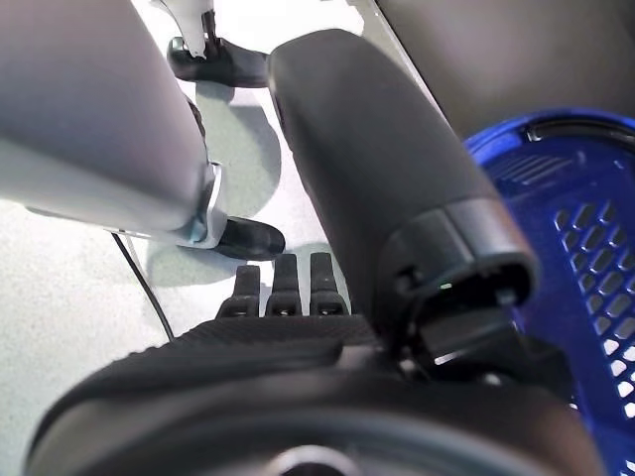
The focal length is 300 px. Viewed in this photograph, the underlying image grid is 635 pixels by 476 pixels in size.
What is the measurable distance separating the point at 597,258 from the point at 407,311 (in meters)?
0.43

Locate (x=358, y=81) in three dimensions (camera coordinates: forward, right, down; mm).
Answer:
(67, 10, -33)

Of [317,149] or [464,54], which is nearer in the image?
[317,149]

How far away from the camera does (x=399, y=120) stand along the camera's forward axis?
6.1 cm

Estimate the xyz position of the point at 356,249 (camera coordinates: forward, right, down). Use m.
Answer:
(0.061, 0.009, 0.004)

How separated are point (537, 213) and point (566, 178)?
0.07 m

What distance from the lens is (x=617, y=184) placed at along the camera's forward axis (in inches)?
12.08

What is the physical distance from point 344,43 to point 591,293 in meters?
0.45

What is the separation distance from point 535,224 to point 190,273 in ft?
1.66

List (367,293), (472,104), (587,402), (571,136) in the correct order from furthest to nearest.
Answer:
(472,104) > (587,402) > (571,136) > (367,293)

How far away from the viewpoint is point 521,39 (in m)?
0.39

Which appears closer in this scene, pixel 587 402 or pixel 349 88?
pixel 349 88

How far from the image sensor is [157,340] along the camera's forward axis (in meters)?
0.47

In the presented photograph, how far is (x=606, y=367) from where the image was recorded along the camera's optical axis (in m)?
0.36

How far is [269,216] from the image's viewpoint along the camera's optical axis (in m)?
0.52

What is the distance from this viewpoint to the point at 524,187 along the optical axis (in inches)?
14.27

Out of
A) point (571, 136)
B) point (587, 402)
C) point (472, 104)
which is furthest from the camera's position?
point (472, 104)

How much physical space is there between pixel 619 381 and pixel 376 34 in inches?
26.53

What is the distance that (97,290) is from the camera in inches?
18.38

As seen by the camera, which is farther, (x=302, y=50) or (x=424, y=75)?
(x=424, y=75)

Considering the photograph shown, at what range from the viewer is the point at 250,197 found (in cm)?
51.5

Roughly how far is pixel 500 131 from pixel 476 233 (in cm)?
24.8

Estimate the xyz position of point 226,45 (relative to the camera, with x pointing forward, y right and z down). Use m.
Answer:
(0.502, -0.146, -0.311)
